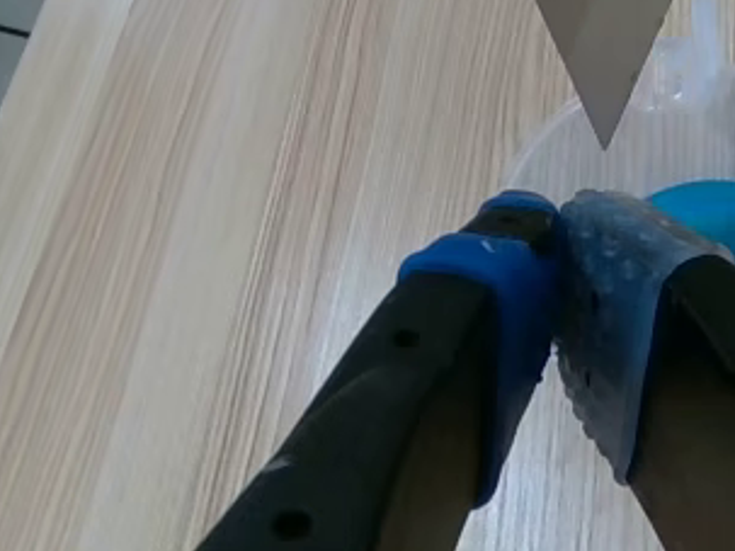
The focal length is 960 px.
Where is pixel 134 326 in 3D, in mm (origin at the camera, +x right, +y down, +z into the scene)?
(-100, 22, 428)

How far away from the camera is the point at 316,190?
16.24 inches

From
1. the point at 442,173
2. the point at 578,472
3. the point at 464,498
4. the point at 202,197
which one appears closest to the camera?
the point at 464,498

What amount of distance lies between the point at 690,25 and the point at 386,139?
0.132 m

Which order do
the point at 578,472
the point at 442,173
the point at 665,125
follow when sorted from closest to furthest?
the point at 665,125
the point at 578,472
the point at 442,173

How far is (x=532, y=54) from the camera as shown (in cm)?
38.9

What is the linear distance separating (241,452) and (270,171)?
12.9 centimetres

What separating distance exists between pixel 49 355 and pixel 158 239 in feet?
0.232

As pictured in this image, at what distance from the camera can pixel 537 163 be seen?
0.852 feet

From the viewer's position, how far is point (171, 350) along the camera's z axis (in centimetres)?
41.1

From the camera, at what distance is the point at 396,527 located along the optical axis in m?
0.075

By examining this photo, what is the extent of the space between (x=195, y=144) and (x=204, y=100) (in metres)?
0.026

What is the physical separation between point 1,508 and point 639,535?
0.269 meters

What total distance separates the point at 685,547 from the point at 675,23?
29.6 centimetres

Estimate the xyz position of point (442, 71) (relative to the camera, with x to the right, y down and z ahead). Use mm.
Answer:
(33, -88, 408)

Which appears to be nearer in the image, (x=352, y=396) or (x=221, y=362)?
(x=352, y=396)

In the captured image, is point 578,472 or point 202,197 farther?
point 202,197

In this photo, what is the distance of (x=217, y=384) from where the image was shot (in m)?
0.392

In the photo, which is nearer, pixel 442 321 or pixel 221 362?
pixel 442 321

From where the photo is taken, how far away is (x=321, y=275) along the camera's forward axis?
39.1cm

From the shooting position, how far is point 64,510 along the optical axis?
40.0 centimetres

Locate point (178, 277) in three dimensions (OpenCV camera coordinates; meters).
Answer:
(-0.082, 0.001, 0.428)

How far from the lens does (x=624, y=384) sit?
4.38 inches
